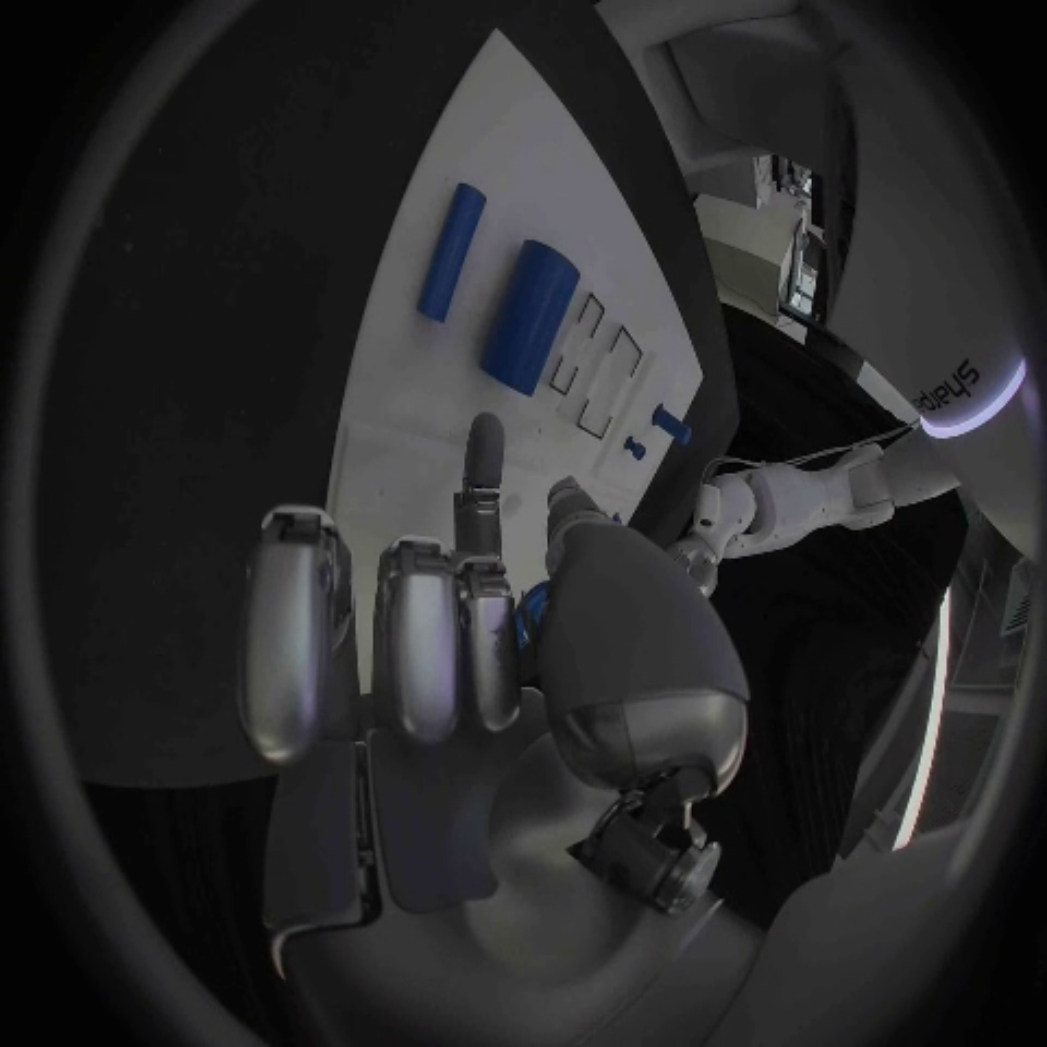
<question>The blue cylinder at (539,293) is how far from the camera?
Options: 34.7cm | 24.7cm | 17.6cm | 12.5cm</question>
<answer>12.5cm</answer>
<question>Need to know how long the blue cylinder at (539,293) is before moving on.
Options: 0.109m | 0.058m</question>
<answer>0.058m</answer>
